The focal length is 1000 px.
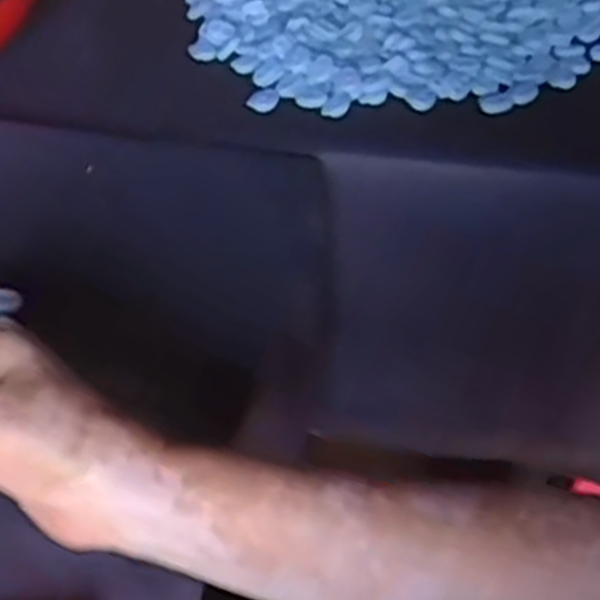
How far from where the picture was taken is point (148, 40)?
30.14 inches

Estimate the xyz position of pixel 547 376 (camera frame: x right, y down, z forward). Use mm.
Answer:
(175, 55, 709)

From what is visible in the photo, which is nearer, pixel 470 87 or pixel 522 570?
pixel 522 570

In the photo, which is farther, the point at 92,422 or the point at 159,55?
the point at 159,55

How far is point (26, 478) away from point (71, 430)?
0.96 inches

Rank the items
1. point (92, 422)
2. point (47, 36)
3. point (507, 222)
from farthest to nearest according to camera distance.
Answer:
point (47, 36) > point (507, 222) > point (92, 422)

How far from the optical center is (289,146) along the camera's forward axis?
2.197 ft

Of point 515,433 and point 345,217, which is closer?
point 345,217

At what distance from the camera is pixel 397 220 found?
0.667m

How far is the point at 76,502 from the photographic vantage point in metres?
0.351

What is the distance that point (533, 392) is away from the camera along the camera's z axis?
0.716 metres

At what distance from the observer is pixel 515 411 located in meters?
0.730

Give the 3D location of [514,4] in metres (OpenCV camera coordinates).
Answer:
(0.161, -0.222, 0.771)

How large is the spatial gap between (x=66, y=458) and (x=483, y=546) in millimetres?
155

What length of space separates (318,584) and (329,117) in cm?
40.2

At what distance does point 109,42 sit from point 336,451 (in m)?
0.382

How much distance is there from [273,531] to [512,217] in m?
0.362

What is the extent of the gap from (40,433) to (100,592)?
0.299ft

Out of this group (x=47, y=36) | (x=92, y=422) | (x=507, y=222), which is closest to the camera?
(x=92, y=422)

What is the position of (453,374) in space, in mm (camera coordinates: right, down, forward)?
(109, 54, 713)

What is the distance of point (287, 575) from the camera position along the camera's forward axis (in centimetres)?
36.5

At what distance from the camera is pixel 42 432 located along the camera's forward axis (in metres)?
0.348

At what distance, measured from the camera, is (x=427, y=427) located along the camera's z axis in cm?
75.3
